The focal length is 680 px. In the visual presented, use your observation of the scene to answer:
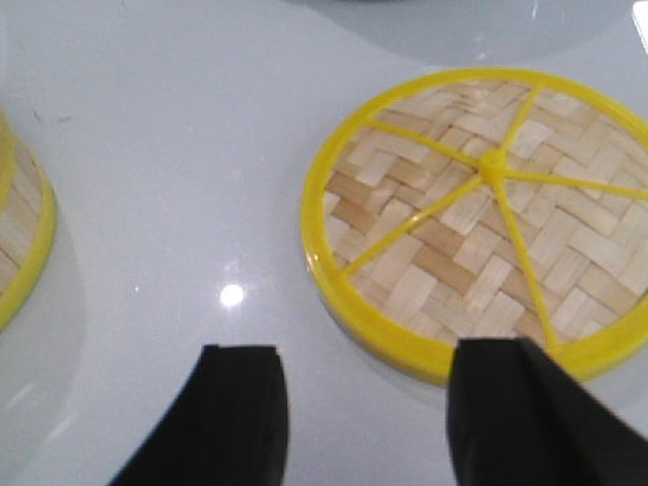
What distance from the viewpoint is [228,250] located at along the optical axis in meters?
0.414

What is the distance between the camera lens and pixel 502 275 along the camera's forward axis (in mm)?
345

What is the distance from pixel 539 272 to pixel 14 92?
402mm

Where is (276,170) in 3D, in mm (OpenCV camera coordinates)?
(-31, -47, 444)

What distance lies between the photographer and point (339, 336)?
0.372 meters

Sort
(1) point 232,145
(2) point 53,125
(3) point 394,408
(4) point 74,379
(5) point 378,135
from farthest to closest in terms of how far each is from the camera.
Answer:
(2) point 53,125, (1) point 232,145, (5) point 378,135, (4) point 74,379, (3) point 394,408

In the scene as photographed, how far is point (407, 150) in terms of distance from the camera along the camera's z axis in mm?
397

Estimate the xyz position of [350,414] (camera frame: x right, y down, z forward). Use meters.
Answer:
(0.013, 0.086, 0.348)

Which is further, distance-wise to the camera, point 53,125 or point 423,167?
point 53,125

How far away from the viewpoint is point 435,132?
1.312 feet

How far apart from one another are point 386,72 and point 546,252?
198 millimetres

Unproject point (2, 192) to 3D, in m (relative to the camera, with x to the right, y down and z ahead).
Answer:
(-0.176, -0.028, 0.385)

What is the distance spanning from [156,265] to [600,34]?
13.56 inches

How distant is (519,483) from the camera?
0.081 meters

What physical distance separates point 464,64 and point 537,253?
0.186 meters

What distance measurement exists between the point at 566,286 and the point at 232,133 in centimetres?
24.4

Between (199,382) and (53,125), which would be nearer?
(199,382)

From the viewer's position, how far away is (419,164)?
1.272ft

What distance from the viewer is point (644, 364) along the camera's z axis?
0.342 meters

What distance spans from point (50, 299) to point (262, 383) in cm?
34.5

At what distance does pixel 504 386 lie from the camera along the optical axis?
10.0 centimetres

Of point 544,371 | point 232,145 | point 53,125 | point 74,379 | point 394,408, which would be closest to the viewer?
point 544,371
